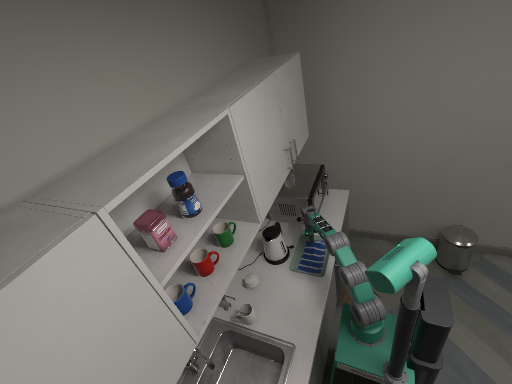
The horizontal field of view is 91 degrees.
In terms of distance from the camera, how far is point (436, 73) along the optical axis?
1723 mm

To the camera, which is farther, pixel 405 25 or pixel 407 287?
pixel 405 25

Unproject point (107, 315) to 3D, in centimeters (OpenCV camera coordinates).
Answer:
(-33.1, 27.5, 56.3)

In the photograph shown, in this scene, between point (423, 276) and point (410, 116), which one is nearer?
point (423, 276)

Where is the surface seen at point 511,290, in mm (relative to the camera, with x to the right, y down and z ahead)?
(2099, 809, 2078)

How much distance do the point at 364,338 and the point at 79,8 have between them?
1.647 metres

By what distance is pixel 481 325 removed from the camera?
1930 mm

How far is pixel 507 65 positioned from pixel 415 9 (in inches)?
26.17

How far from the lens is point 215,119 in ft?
2.876

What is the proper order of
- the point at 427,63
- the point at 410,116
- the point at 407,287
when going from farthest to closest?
the point at 410,116 → the point at 427,63 → the point at 407,287

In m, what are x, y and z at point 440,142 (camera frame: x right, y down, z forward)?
(1.437, -0.385, 1.970)

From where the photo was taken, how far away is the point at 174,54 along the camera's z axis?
1.127 m

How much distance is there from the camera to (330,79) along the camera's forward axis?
200.3 centimetres

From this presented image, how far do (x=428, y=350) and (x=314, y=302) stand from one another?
22.22 inches

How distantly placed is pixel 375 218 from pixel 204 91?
2178 millimetres

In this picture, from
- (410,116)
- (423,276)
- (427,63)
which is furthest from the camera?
(410,116)

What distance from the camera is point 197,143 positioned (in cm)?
109.6

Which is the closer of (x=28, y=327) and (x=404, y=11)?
(x=28, y=327)

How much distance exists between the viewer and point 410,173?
2.210 metres

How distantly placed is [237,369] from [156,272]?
994 millimetres

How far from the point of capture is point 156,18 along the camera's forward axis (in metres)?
1.029

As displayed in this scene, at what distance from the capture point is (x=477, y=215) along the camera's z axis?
2205 millimetres

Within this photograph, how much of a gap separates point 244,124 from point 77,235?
0.738 metres
